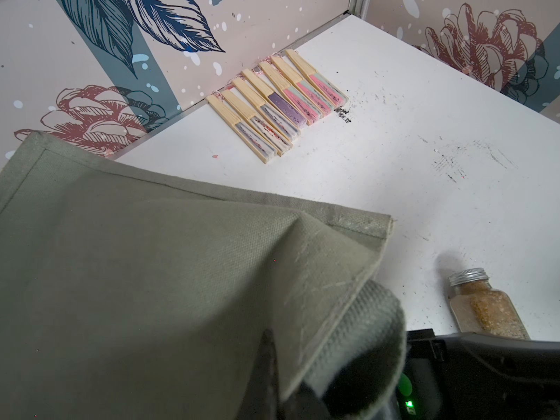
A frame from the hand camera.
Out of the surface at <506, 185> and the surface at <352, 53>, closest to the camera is the surface at <506, 185>.
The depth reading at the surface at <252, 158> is 43.9 centimetres.
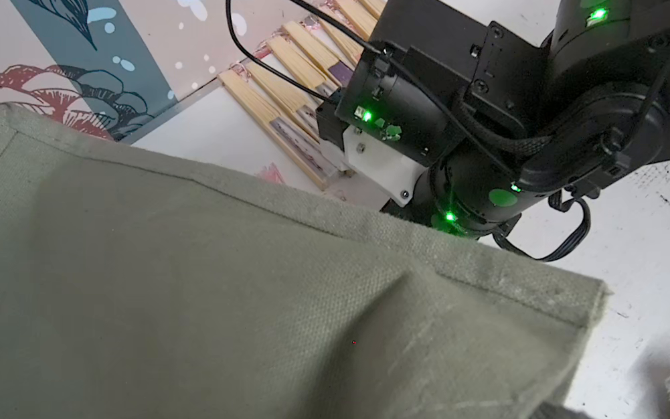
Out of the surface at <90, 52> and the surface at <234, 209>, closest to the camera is the surface at <234, 209>.
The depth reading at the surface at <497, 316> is 9.7 centimetres.
